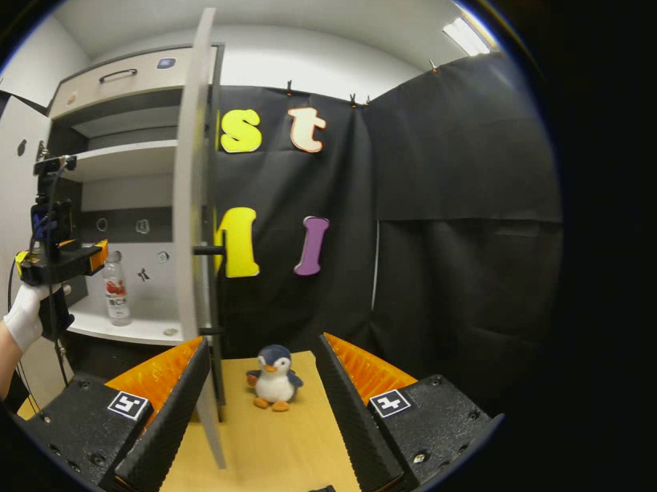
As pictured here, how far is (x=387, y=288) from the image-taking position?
1116mm

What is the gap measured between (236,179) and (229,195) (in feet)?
0.24

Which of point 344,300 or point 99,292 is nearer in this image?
point 99,292

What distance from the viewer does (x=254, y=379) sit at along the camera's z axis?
57.6 centimetres

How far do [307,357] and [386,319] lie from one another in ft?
1.54

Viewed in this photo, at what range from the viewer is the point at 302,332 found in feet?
3.52

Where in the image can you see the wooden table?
[264, 454]

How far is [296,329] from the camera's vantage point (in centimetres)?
106.0

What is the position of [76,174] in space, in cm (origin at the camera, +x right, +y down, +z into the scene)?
(-61.6, -23.9, 32.7)

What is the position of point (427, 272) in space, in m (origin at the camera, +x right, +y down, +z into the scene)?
(0.438, 0.114, 0.959)

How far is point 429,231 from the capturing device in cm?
92.5

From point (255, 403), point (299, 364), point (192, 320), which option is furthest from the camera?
point (299, 364)

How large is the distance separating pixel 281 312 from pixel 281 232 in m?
0.39

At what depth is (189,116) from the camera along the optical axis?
308 mm

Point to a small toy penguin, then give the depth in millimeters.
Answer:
[272, 378], 544 millimeters

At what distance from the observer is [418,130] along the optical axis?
864 millimetres

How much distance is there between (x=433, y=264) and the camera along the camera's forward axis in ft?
3.02

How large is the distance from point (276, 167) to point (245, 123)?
0.848ft

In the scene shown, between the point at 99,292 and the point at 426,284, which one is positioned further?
the point at 426,284
